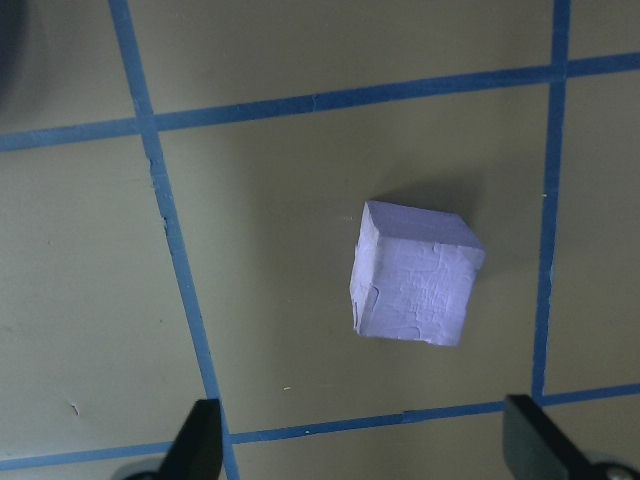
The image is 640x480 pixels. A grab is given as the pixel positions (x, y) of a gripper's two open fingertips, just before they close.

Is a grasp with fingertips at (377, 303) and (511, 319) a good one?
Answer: No

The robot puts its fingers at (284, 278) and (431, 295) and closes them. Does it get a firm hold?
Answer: No

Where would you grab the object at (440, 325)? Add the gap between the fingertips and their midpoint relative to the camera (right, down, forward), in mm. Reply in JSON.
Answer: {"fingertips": [[335, 261], [468, 311]], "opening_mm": 90, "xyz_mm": [47, 30, 279]}

